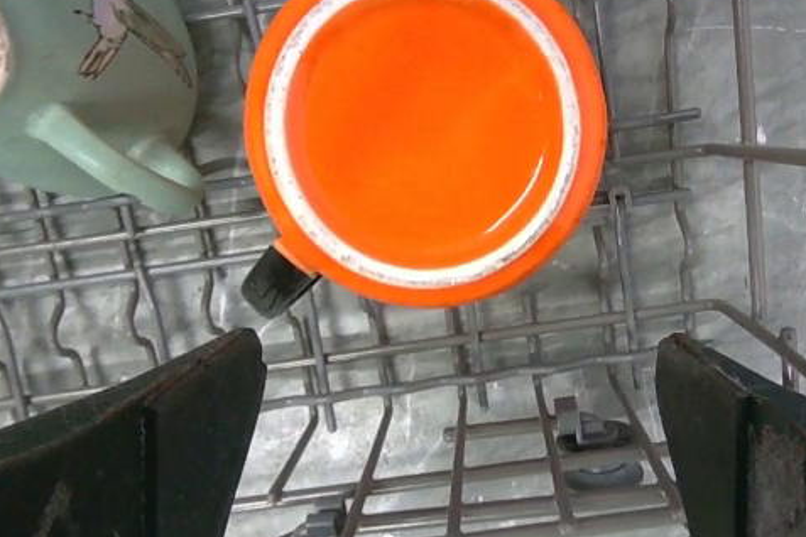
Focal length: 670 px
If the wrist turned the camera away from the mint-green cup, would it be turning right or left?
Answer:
right
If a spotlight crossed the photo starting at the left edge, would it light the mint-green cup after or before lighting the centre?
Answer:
before
